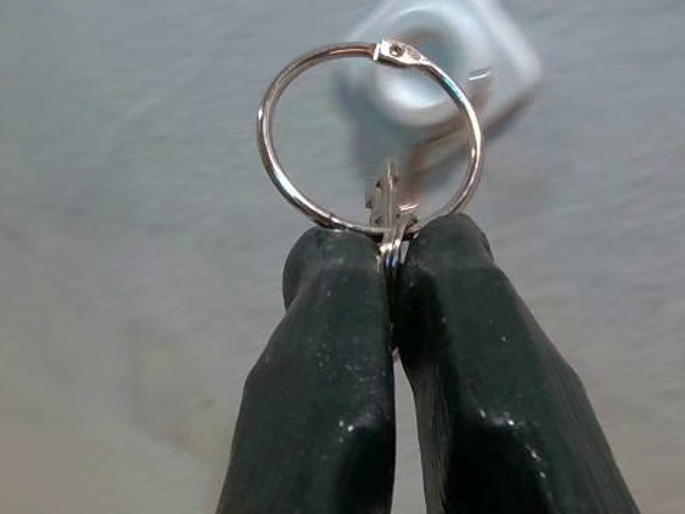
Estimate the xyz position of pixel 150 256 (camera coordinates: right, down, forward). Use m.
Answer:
(-0.068, 0.000, 0.207)

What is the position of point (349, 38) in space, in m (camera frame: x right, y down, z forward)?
(0.002, -0.053, 0.139)

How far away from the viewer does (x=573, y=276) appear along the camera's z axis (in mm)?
128

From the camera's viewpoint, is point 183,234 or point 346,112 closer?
point 346,112

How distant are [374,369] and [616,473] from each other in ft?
0.089

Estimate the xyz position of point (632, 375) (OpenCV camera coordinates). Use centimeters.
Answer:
(6.4, 2.6, 12.9)

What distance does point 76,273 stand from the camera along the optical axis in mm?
234

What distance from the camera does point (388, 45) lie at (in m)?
0.123

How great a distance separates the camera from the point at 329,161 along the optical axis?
152mm

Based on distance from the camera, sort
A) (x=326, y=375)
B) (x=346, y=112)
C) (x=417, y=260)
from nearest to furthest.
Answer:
(x=326, y=375) → (x=417, y=260) → (x=346, y=112)

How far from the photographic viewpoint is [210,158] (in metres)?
0.178

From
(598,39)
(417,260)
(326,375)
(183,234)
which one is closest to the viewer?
(326,375)

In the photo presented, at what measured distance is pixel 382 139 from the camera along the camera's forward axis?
145 mm

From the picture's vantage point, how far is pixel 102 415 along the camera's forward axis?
253 millimetres

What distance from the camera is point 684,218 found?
114 mm

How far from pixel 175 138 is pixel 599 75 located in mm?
125

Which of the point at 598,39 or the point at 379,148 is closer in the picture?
the point at 598,39

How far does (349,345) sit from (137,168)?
6.11 inches

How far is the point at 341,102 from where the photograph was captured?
0.145 meters

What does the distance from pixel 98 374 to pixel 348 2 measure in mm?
186

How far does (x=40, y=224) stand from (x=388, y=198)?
0.169 meters

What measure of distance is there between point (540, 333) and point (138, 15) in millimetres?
161

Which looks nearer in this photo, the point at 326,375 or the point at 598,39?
the point at 326,375
